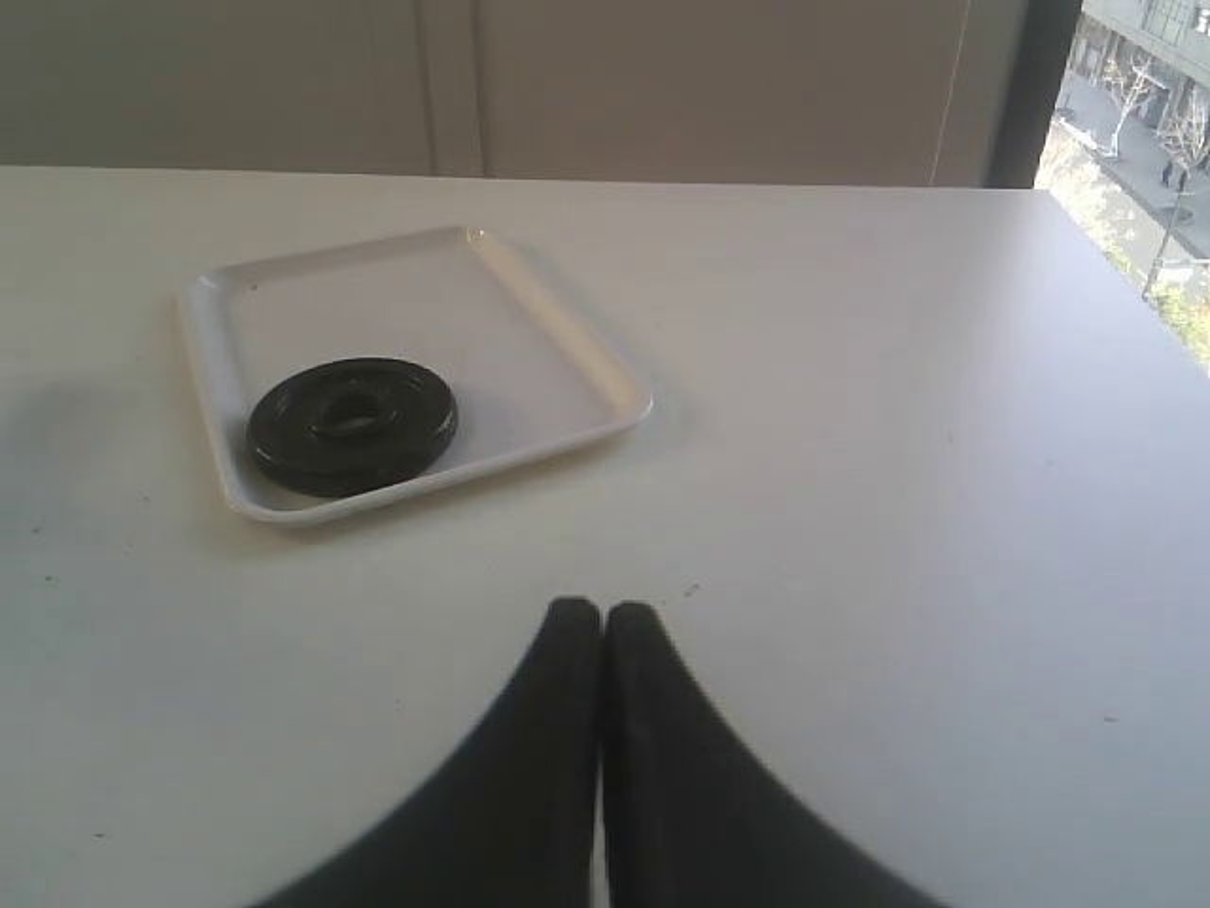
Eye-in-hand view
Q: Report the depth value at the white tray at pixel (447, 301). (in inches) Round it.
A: About 22 in.
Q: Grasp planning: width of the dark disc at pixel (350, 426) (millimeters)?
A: About 92 mm.
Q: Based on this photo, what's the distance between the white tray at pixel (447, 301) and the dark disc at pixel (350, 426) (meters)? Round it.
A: About 0.15 m.
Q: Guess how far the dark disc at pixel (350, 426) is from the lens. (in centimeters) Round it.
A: About 42 cm.
